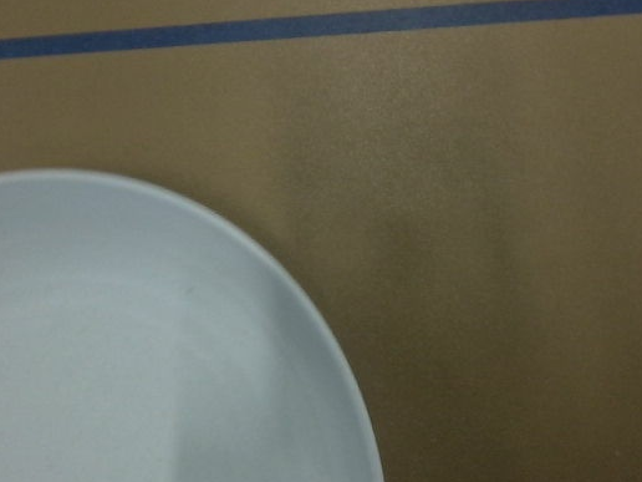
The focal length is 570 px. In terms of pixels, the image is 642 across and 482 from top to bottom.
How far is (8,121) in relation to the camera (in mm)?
234

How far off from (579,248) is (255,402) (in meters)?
0.121

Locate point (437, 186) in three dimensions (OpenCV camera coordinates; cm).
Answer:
(4.2, -2.0, 20.7)

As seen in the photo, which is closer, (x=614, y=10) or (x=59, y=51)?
(x=614, y=10)

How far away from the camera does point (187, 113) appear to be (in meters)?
0.226

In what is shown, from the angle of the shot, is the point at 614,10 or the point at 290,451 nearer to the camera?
the point at 290,451

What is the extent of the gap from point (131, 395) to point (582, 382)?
0.490 ft

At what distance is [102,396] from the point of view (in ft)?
0.646

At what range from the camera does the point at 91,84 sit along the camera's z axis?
0.235 meters

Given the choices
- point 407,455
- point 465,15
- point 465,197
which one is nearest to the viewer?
point 407,455

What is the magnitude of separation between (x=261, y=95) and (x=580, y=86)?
12.0 centimetres

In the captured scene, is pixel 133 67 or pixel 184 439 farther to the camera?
pixel 133 67

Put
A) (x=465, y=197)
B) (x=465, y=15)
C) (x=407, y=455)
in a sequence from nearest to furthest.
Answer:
(x=407, y=455), (x=465, y=197), (x=465, y=15)

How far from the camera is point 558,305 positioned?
19.0 centimetres

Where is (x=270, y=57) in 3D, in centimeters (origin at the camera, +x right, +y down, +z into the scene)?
(-2.0, -7.3, 23.0)

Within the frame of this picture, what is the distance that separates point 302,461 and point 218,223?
7.9 centimetres

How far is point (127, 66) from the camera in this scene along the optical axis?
0.236 metres

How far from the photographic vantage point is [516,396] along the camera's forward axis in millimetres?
183

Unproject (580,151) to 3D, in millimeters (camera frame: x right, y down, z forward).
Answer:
(93, -32, 205)

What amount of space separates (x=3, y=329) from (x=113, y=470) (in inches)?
2.51

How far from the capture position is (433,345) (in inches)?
7.49

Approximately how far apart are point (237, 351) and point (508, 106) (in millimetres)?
132

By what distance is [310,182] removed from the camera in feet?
0.695
